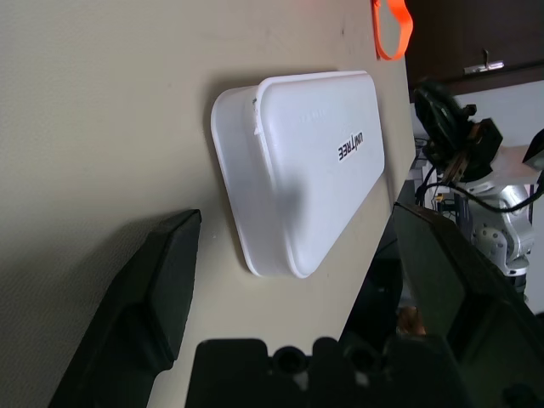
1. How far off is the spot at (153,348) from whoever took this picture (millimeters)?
The spot at (153,348) sits about 86 mm away.
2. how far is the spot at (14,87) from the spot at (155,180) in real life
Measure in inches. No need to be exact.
Roughly 2 in in a straight line.
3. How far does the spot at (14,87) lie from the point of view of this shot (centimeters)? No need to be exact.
It's roughly 8 cm from the lens.
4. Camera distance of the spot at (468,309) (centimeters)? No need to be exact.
Close to 7 cm.
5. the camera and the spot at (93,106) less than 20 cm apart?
Yep.
